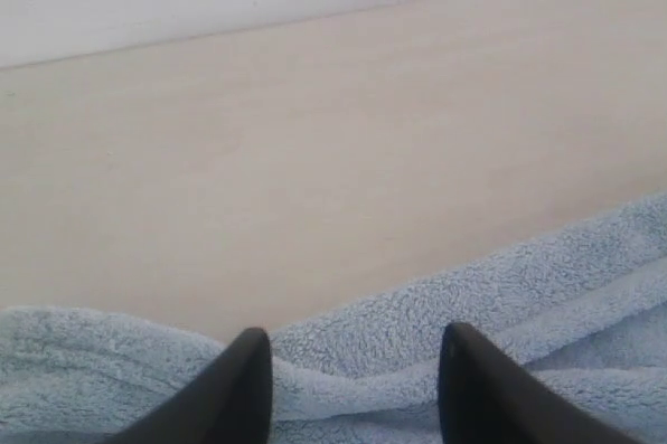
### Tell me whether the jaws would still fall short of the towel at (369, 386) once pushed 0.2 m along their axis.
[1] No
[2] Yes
[1]

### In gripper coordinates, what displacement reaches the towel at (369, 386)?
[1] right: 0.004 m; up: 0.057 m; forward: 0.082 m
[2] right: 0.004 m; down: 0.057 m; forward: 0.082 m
[2]

